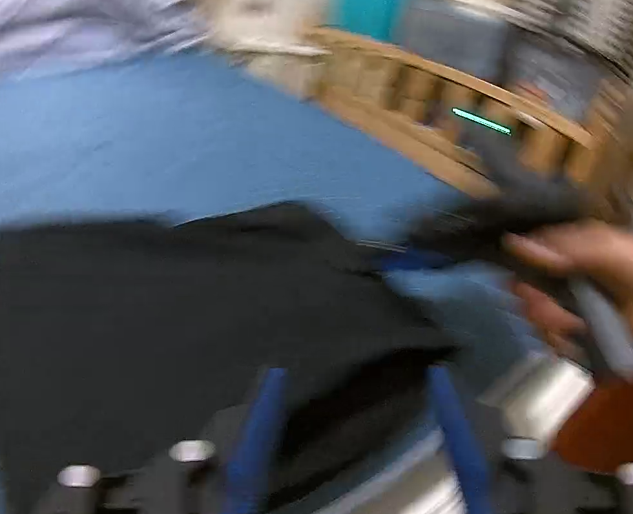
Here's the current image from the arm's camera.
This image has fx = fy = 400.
Determine whether the point at (45,463) or the point at (475,65) is closer to the camera. point at (45,463)
The point at (303,356) from the point at (544,17), distance, in m? 1.431
How far do you reckon the point at (415,130) is from the point at (90,330), in m? 1.559
How far back from the lens is the point at (544,17), in m? 1.038
Guess how far the point at (303,356) is from the lens. In m, please. 0.228
Looking at this photo, what's the depth of the point at (90,330), in m? 0.210
